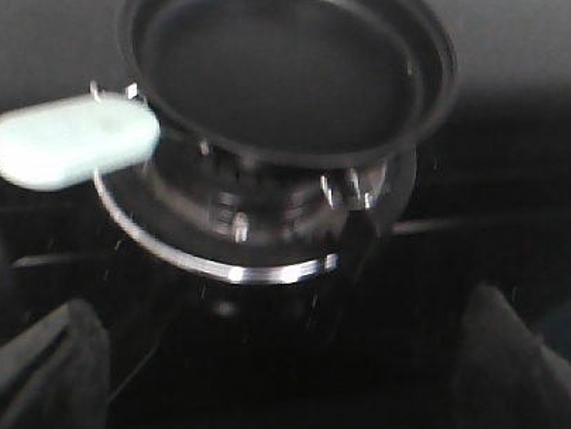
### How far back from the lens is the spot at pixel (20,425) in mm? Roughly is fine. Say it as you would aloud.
eighty-three millimetres

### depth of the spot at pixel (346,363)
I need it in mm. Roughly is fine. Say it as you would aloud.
three hundred thirty-two millimetres

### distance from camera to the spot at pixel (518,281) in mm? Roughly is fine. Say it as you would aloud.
three hundred seventy-four millimetres

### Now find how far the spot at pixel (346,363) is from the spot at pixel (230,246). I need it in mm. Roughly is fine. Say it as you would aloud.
eighty millimetres

